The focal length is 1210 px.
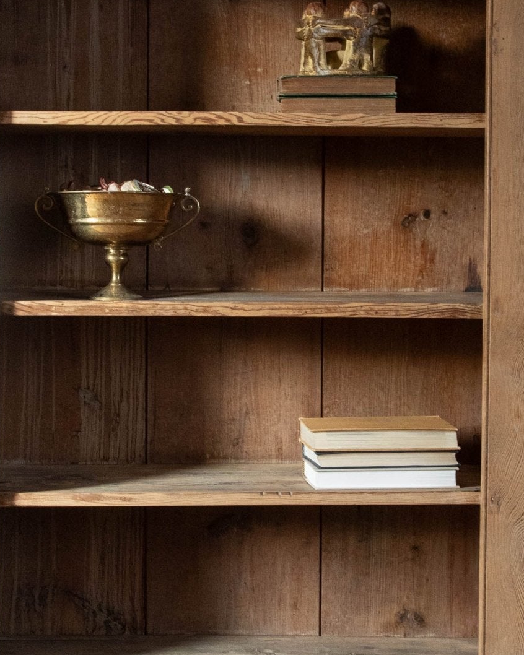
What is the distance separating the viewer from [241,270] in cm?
251

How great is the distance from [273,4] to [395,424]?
2.99ft

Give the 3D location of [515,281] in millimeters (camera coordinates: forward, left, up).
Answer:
(2205, -459, 83)

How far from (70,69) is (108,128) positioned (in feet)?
1.01

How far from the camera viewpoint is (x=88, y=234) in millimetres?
2291

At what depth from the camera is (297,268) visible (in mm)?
2517

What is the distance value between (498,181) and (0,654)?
4.30 feet

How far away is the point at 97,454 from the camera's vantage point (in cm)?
250

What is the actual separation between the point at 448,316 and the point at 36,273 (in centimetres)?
85

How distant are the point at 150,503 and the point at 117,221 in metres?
0.53

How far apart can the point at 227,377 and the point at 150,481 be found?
12.5 inches

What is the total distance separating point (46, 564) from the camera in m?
2.50

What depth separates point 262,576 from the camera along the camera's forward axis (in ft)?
8.25

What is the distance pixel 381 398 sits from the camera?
2522 mm

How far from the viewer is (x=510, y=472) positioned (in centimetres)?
220

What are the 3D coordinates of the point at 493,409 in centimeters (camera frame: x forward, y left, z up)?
(219, -42, -15)

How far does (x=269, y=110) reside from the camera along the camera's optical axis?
2.53 metres

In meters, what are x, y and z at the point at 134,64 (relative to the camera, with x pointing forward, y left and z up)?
(2.50, 0.26, 0.54)
